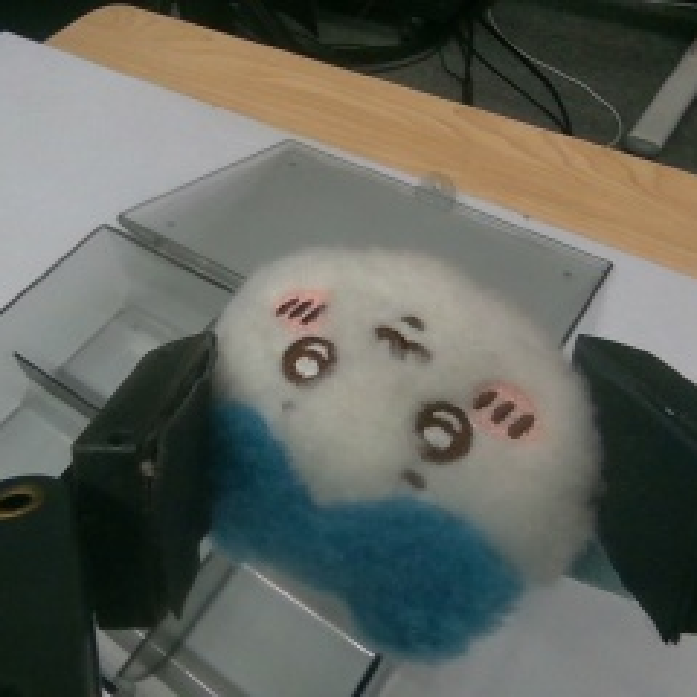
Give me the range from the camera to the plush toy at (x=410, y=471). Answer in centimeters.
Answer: Approx. 7.0 cm.
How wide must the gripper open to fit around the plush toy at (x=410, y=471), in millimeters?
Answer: Approx. 54 mm.
